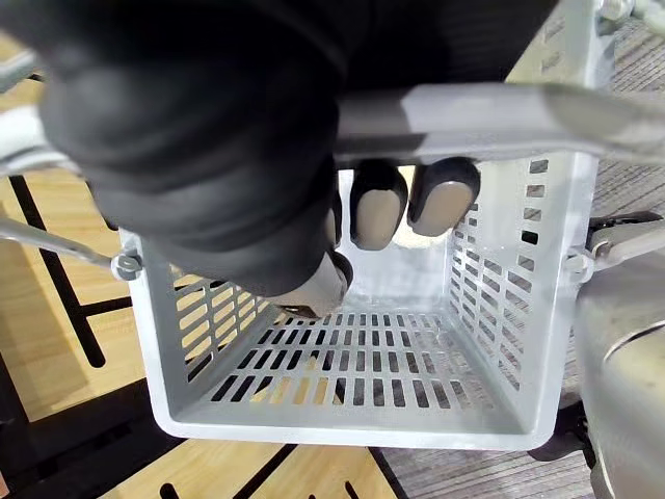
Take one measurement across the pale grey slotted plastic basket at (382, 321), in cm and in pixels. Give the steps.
True span ≈ 27.7 cm
Opposite edges: (142, 353), (575, 296)
Span in the image = √((575 − 142)² + (353 − 296)²) = 437 px
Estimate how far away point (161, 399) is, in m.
0.226
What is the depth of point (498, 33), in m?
0.064
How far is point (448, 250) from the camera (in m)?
0.408
